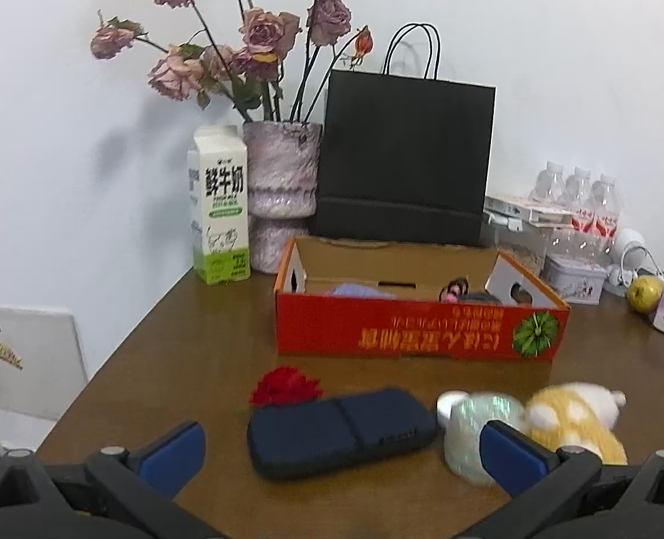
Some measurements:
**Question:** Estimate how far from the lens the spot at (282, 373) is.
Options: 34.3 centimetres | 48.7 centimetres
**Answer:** 34.3 centimetres

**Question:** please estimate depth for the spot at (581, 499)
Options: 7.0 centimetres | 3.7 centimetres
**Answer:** 7.0 centimetres

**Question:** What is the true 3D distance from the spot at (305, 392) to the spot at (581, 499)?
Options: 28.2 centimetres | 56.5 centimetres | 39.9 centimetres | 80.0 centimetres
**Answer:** 28.2 centimetres

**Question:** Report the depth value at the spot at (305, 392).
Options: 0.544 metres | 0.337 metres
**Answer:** 0.337 metres

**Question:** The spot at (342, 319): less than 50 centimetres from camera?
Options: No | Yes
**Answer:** Yes

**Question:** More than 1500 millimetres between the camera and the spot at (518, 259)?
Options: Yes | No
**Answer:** No

